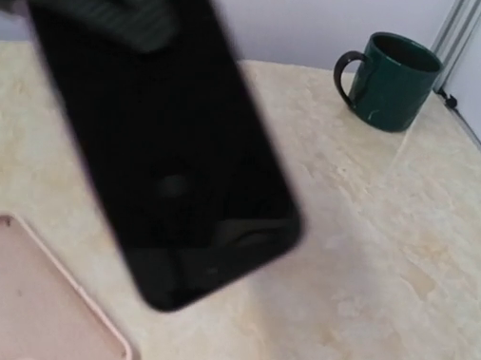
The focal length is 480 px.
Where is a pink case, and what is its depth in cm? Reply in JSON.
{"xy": [54, 351], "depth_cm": 27.4}
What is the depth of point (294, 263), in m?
0.372
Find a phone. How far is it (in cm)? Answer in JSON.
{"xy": [196, 197], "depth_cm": 17.3}
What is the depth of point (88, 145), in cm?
16.2
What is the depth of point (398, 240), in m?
0.422
